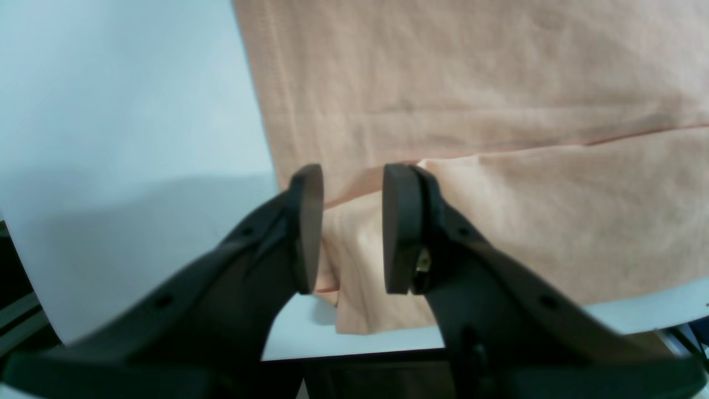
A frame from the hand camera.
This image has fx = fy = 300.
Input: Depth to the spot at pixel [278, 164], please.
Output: 0.179m
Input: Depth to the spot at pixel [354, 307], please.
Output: 0.188m
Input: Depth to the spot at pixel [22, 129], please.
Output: 0.213m
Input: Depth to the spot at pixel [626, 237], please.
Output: 0.158m
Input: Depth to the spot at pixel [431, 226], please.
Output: 0.086m
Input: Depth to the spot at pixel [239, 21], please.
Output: 0.162m
